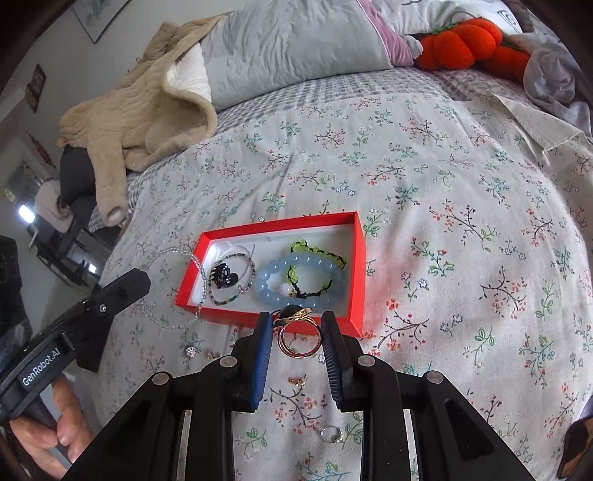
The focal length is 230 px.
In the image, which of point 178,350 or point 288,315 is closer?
point 288,315

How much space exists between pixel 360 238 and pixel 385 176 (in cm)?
13.3

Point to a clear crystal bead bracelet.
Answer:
(174, 250)

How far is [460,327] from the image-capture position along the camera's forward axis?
151 millimetres

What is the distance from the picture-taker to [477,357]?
0.432ft

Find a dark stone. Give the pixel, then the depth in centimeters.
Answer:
(288, 312), 12.8 centimeters

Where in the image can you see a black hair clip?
(224, 276)

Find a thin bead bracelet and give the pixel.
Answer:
(252, 272)

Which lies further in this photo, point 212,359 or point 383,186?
point 383,186

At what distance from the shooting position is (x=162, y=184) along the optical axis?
1.755 ft

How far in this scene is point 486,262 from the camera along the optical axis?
0.542ft

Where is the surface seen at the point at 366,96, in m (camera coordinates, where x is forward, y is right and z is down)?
(0.336, 0.130, -0.309)

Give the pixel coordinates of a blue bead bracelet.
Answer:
[297, 261]

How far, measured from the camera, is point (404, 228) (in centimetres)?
21.8

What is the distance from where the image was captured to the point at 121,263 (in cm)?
41.3

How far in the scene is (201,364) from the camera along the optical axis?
229 millimetres

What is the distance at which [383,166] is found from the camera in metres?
0.274

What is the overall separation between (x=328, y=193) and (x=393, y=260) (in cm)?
12.1

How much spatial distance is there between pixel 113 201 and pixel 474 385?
103.0 cm

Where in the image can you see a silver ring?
(332, 434)

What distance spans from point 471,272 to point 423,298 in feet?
0.187

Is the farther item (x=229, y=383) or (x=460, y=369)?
(x=460, y=369)

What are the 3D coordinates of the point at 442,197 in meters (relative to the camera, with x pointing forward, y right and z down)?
(0.215, 0.164, -0.072)
